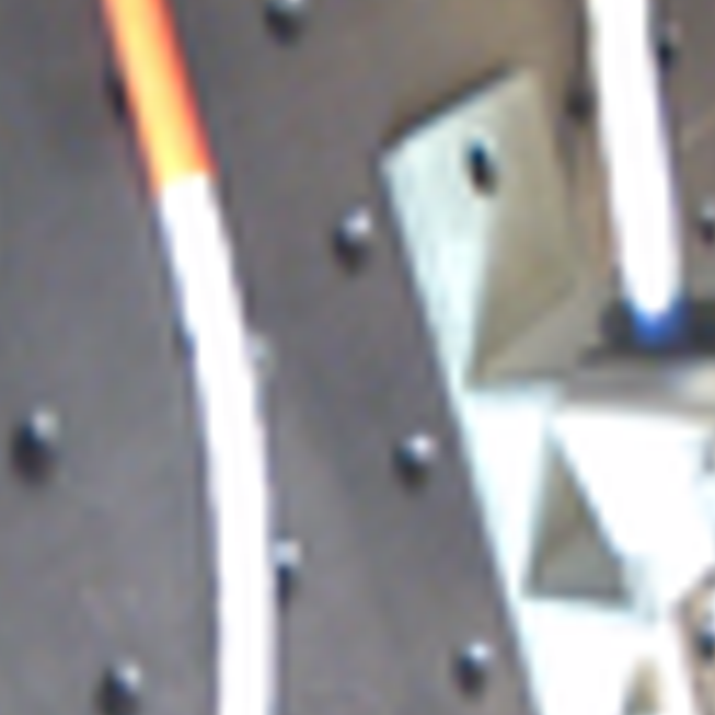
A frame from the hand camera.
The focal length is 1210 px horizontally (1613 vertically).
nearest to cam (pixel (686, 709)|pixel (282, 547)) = pixel (282, 547)
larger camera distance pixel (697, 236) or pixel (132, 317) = pixel (697, 236)
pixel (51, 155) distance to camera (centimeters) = 14
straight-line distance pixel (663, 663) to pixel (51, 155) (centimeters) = 12
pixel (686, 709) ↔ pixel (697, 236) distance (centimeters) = 6
